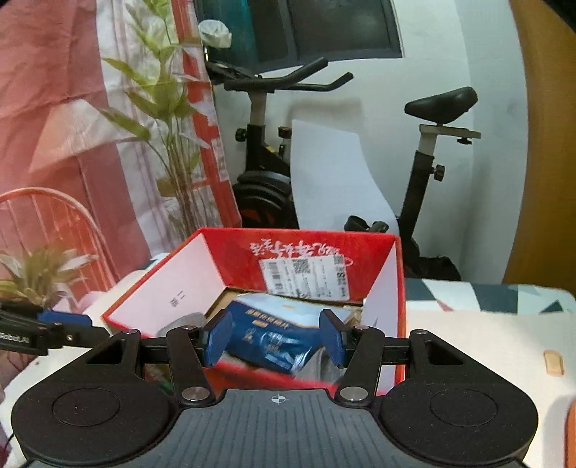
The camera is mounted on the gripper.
Q: Next, the distance between point column 466, row 322 and point column 491, row 326. Give it in meters. No need to be exact.
A: Around 0.05 meters
Q: Find the distance between point column 313, row 337 and the camera. Give it in meters. No need to be exact.
A: Around 0.29 meters
Q: Point column 394, row 165 vs point column 491, row 326: is the first one farther from the camera? Return a boolean.
A: True
Q: the camera and point column 333, row 199 more than 0.39 meters apart? Return a boolean.
A: True
